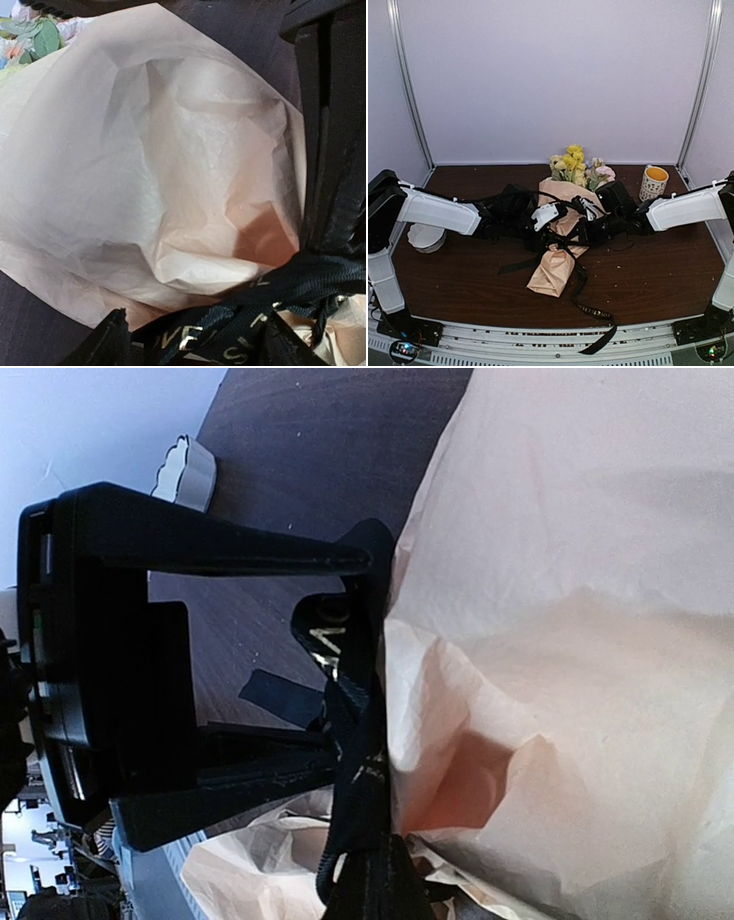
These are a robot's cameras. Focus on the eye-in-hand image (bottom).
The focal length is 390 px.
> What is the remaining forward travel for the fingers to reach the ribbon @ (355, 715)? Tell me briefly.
2.4 cm.
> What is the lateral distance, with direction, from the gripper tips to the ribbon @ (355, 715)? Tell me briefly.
Maybe 0.6 cm left.
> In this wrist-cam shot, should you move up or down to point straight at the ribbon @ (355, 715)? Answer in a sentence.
Move up in the image.
